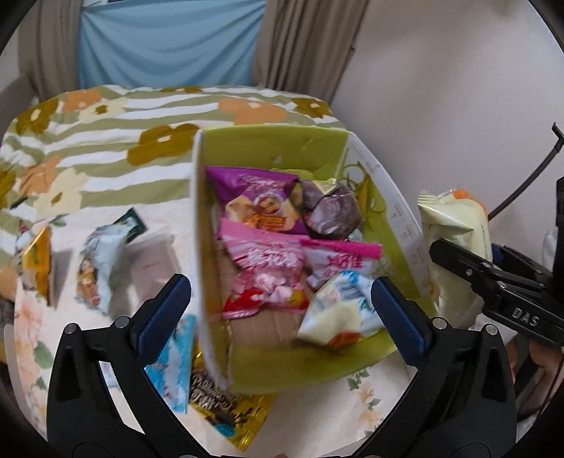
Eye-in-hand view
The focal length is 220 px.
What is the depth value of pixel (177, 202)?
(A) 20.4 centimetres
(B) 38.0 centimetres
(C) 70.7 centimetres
B
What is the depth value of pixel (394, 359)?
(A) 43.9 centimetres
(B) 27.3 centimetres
B
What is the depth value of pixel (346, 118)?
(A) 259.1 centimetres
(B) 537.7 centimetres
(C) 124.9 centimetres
C
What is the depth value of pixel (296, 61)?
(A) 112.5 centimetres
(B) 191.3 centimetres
A
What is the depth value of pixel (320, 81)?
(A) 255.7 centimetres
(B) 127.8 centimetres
B
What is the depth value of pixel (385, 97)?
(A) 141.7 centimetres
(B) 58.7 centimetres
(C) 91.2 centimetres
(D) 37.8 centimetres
C
